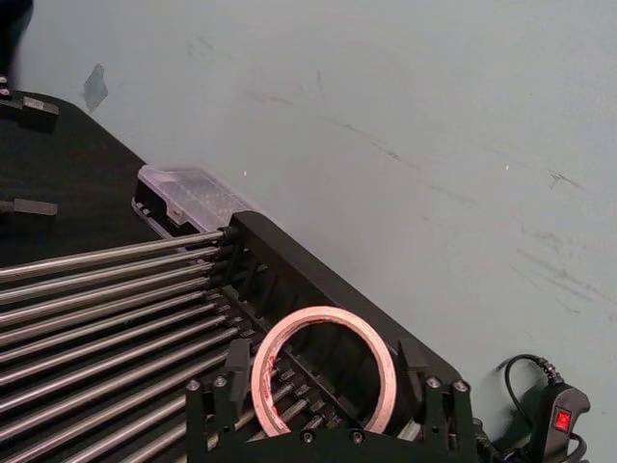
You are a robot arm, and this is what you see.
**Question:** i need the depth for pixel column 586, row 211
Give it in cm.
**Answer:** 26.9

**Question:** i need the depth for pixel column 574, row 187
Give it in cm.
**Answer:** 27.1

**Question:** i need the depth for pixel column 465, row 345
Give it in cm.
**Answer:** 33.3

